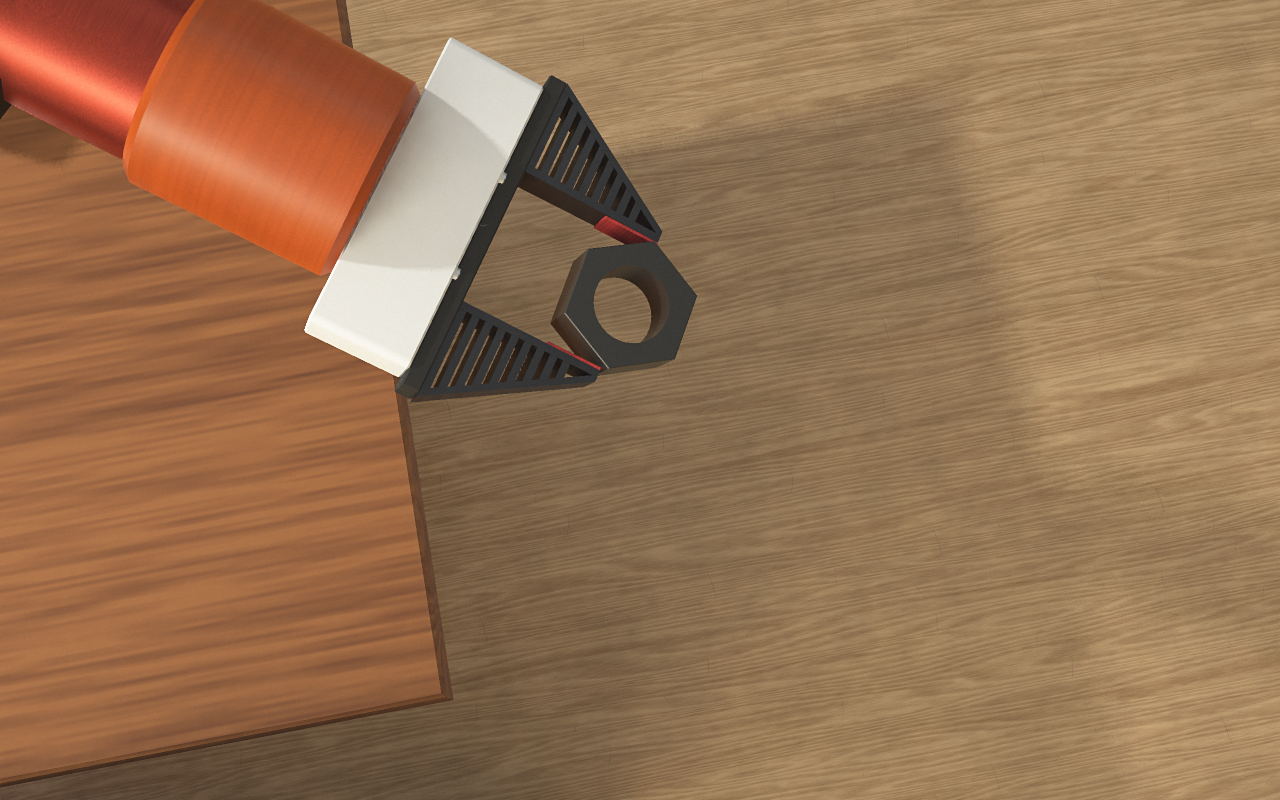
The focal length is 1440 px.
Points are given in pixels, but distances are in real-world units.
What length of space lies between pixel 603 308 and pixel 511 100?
3.303 feet

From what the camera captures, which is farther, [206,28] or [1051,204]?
[1051,204]

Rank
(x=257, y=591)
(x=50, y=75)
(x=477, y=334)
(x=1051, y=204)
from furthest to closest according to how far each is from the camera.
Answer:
(x=1051, y=204)
(x=257, y=591)
(x=477, y=334)
(x=50, y=75)

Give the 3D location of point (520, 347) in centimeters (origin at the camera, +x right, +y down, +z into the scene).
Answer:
(-3.7, -1.6, 44.8)

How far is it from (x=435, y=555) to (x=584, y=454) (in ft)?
0.57

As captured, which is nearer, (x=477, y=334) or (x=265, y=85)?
(x=265, y=85)

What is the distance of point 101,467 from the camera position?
72.4 centimetres

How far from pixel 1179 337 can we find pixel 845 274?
33.9 centimetres

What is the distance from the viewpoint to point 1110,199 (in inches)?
58.33

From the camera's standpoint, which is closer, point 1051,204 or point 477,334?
point 477,334

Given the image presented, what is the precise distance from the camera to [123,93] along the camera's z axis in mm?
405

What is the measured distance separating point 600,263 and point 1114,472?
1.07 metres

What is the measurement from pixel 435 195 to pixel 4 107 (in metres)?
0.13

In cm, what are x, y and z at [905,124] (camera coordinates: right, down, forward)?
(27.8, -28.8, 150.4)

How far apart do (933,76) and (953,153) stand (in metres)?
0.09

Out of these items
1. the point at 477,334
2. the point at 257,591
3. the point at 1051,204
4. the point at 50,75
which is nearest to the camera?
the point at 50,75

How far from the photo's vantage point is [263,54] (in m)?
0.41

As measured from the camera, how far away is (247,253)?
29.63 inches

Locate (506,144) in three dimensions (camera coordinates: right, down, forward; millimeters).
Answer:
(-41, -79, 445)

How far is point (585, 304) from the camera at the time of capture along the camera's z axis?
1.476ft

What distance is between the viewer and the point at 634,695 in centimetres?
135.6

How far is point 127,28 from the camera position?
40.3cm

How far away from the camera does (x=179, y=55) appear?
1.316 feet
